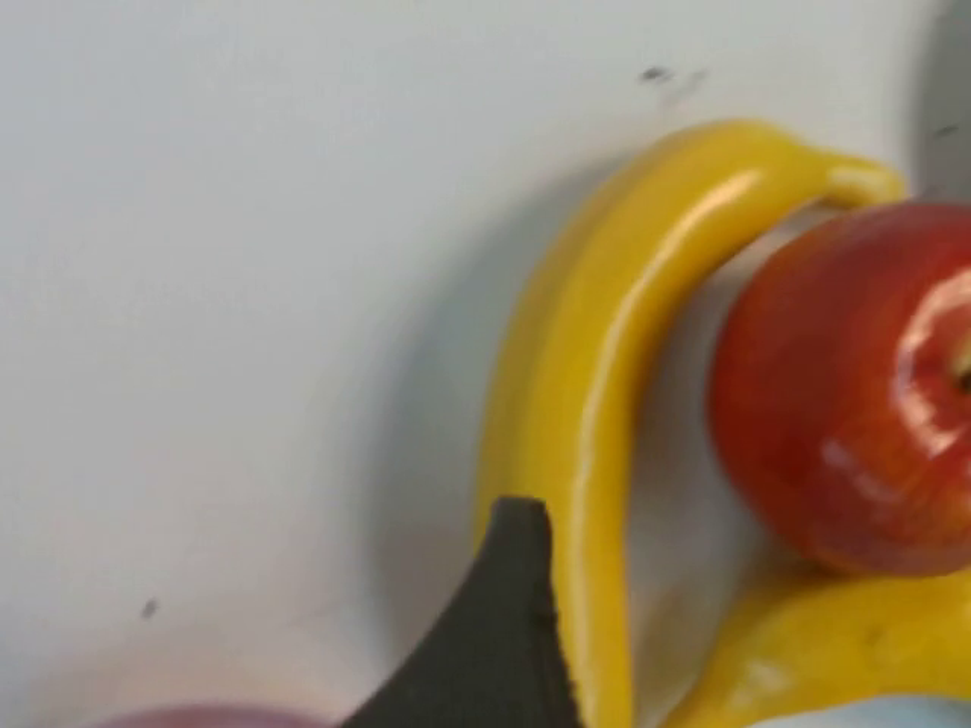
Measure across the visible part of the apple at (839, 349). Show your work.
Real size ≈ 7.6 cm
Edges: (839, 217), (839, 569)
Size in pixels = 569 - 217 = 352 px
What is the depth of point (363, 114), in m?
0.246
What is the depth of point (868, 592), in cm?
21.5
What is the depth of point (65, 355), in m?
0.243
